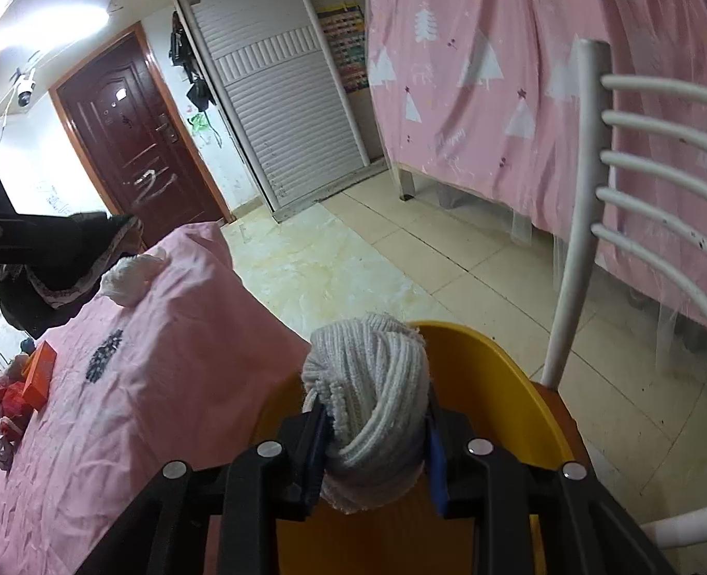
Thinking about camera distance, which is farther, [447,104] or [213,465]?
[447,104]

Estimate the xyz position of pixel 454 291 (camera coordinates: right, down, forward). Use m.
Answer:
(0.382, 0.011, 1.159)

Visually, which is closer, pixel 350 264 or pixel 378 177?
pixel 350 264

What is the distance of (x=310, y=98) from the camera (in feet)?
5.879

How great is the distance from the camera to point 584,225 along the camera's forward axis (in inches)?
9.43

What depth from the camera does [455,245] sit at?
135.5 cm

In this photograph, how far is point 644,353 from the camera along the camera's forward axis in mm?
668

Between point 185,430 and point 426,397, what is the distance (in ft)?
0.472

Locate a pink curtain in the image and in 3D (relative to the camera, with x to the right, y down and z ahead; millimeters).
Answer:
(502, 87), at (489, -694, 838)

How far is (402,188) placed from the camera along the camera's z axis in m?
1.766

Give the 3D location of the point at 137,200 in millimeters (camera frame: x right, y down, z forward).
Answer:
(-1788, -751, 2119)

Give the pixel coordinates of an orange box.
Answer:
[40, 372]

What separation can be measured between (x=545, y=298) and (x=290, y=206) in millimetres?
1711

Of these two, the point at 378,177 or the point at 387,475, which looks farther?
the point at 378,177

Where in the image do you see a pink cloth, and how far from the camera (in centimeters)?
(140,372), 14.8 centimeters

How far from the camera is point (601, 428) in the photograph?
0.598 m

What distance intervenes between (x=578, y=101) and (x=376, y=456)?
101.4 centimetres

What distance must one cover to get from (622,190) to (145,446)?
99.4cm

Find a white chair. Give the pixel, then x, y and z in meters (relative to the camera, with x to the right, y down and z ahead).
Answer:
(591, 147), at (0.201, -0.127, 0.198)

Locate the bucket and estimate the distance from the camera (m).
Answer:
[502, 372], 0.206 m

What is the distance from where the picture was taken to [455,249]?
1336 mm

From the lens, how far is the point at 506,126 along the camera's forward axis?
904mm
